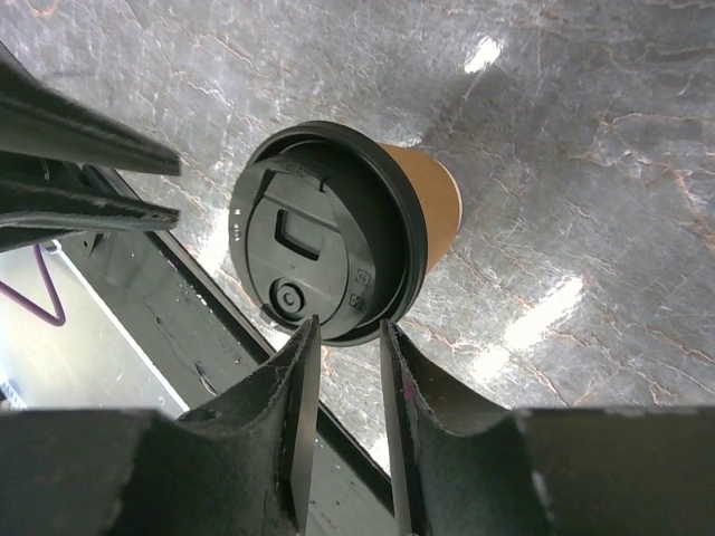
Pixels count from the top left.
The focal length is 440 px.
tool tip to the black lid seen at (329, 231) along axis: 0.9 inches
